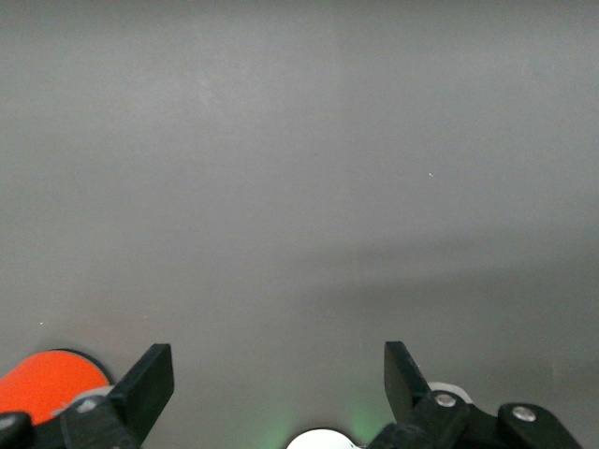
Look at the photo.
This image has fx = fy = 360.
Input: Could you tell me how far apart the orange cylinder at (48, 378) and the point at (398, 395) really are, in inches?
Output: 26in
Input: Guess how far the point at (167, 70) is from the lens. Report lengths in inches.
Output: Roughly 22in from the viewpoint.
